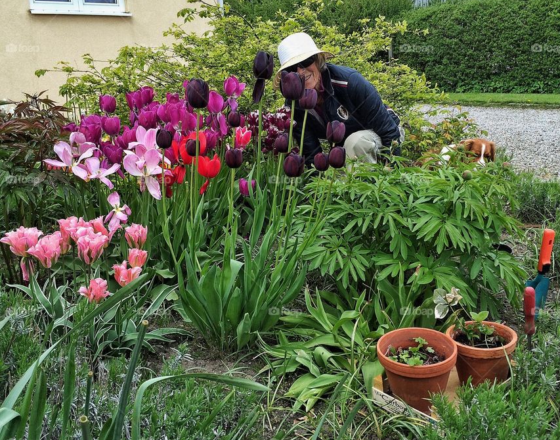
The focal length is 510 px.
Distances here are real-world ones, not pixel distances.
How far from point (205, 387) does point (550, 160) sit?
596cm

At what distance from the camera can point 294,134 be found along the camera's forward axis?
141 inches

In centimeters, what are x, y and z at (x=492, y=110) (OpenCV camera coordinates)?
(498, -257, 1214)

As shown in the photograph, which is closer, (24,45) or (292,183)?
(292,183)

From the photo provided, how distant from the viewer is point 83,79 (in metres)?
4.53

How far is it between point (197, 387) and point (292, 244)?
1.07 meters

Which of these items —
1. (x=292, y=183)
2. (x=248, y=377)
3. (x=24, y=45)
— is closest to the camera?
(x=248, y=377)

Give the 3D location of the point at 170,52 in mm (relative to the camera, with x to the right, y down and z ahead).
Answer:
(-1882, -2859, 8827)

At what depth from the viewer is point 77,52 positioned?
7.40 metres

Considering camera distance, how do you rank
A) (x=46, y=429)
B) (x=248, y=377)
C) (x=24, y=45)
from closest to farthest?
(x=46, y=429)
(x=248, y=377)
(x=24, y=45)

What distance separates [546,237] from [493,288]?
312 millimetres

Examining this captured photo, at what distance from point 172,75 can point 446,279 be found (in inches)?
137

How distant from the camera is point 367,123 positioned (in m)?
3.70

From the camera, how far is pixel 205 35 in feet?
16.4

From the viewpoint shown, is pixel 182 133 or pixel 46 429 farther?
pixel 182 133

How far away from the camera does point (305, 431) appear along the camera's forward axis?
1.86 m

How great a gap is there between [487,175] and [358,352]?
1041mm

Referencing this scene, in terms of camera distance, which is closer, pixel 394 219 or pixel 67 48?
pixel 394 219

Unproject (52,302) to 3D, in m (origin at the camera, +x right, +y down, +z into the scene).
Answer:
(-0.86, 0.31, 1.92)

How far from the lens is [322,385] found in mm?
2008

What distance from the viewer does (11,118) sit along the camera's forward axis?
258cm

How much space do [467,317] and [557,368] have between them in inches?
28.4

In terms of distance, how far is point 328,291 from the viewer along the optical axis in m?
2.67
